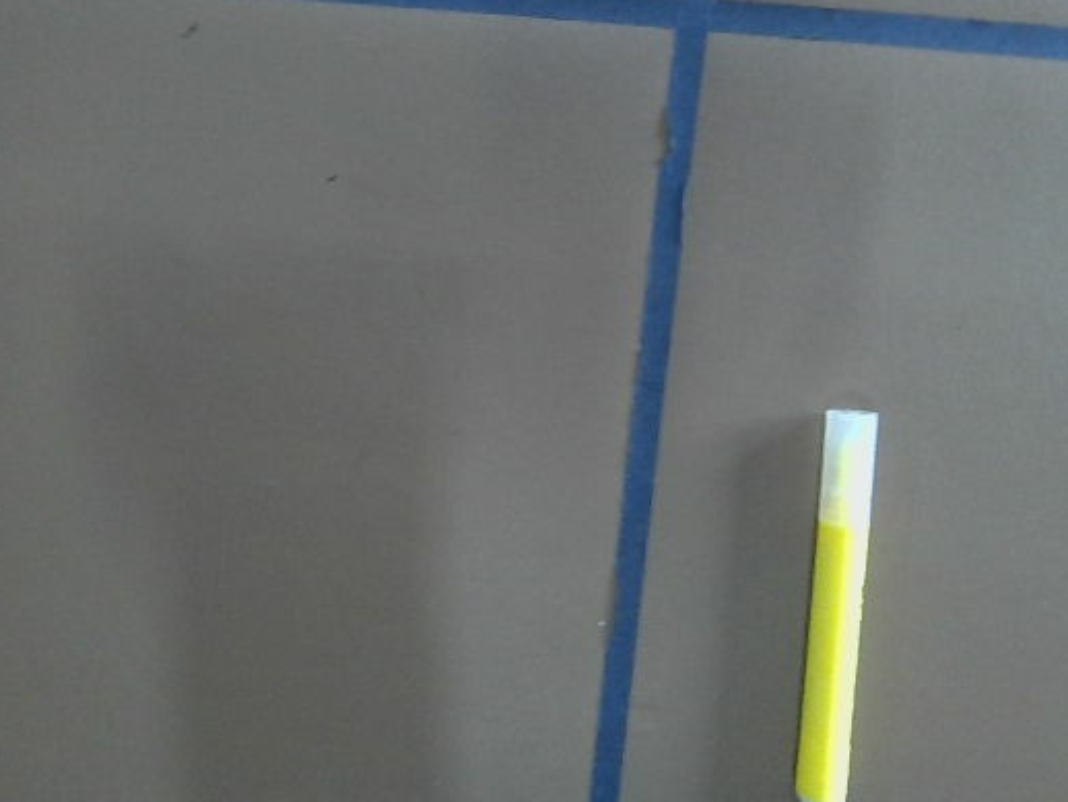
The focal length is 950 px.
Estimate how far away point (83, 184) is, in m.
0.311
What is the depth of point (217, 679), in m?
0.324
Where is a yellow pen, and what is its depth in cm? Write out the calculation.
Position in the image: (852, 429)
Edges: (811, 611), (860, 615)
Span in the image = sqrt((860 - 811)**2 + (615 - 611)**2) = 49 px
True span ~ 1.5 cm
Depth = focal length * true span / span in the image = 950 * 1.5 / 49 = 29.1 cm
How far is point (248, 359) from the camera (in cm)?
31.4
